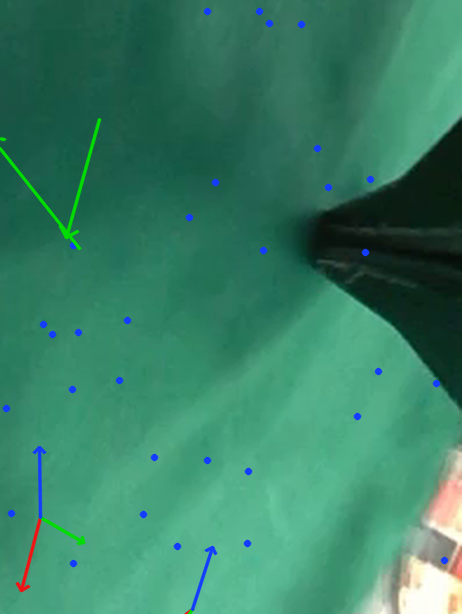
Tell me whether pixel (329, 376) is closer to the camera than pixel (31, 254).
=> No.
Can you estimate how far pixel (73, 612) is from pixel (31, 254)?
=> About 6.7 cm.
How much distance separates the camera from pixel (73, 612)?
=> About 13.7 cm.
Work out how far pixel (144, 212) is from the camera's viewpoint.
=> About 10.4 cm.
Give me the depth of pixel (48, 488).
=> About 11.4 cm.
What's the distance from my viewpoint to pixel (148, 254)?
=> About 10.9 cm.
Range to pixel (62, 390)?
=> About 10.7 cm.
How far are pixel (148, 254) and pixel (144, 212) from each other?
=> About 0.7 cm.
